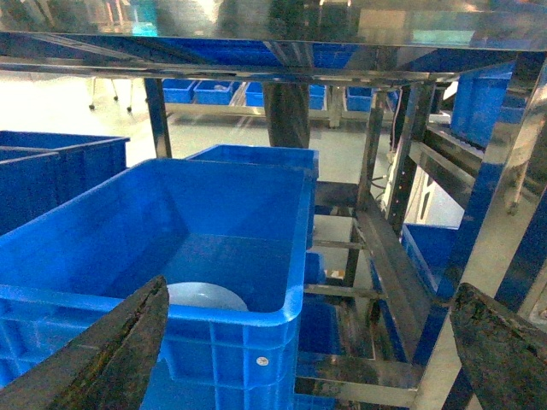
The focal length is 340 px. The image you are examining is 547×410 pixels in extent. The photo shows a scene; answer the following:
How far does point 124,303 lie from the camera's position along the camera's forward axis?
85 millimetres

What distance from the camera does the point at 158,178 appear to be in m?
0.682

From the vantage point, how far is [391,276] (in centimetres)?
63.9

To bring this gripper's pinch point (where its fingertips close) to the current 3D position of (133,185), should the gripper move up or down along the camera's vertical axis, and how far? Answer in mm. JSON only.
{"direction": "up", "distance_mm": 73}

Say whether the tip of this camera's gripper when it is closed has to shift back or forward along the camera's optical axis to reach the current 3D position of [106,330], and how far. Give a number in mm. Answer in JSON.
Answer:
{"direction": "back", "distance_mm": 26}

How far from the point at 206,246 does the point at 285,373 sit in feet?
1.403

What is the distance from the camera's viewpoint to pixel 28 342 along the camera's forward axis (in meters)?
0.300

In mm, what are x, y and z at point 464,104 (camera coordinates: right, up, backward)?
(497, 292, -908)

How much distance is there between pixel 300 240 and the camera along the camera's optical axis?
0.355 meters

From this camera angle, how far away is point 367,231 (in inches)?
32.27

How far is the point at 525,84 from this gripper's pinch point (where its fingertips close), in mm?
252

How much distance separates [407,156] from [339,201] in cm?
22.9

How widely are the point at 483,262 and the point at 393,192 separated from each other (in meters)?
0.724

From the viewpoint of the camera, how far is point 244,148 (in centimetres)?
109.6

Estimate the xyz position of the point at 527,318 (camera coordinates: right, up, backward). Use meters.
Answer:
(0.271, -0.113, -0.370)

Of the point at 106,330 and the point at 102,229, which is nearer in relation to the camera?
the point at 106,330

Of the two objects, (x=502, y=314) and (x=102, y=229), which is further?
(x=102, y=229)

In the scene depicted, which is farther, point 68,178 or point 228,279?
point 68,178

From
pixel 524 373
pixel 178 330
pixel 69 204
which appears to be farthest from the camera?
pixel 69 204

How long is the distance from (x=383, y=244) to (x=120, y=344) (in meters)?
0.733

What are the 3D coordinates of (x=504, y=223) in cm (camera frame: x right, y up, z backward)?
(18.8, -0.8, -28.3)

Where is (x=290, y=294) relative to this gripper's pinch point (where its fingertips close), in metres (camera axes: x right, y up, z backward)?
(0.001, -0.041, -0.171)

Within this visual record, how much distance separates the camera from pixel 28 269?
1.273 ft

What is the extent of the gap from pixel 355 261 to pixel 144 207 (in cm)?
71.5

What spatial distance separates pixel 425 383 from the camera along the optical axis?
395 millimetres

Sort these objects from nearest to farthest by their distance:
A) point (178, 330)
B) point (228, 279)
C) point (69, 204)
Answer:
point (178, 330) → point (69, 204) → point (228, 279)

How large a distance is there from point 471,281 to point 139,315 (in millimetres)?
318
